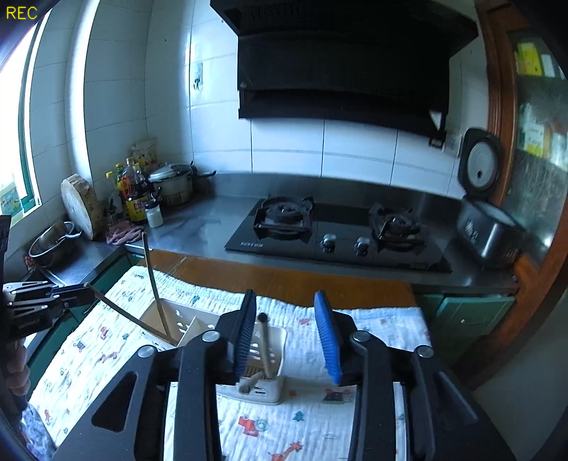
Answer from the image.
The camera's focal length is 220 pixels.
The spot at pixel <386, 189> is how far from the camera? around 894 millimetres
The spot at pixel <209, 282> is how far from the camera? around 513 millimetres
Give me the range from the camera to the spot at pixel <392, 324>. around 393 millimetres
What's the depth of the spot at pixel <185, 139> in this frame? around 971 millimetres
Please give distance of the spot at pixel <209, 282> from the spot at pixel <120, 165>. around 766 millimetres
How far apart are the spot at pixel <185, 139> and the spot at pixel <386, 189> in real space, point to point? around 1024 millimetres
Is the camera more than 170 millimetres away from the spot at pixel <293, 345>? yes
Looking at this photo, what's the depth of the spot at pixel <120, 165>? around 755 millimetres
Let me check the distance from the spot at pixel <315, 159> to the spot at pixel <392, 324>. around 760 millimetres
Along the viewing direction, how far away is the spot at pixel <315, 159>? around 921 millimetres
